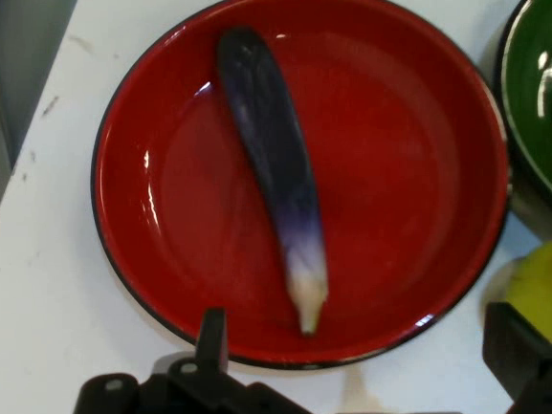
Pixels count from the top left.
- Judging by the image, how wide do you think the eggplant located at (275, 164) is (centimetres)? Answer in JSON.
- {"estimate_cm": 3.2}
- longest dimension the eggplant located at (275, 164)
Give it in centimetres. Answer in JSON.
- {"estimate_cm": 18.0}
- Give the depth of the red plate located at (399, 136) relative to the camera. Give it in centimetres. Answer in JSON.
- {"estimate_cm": 37.2}
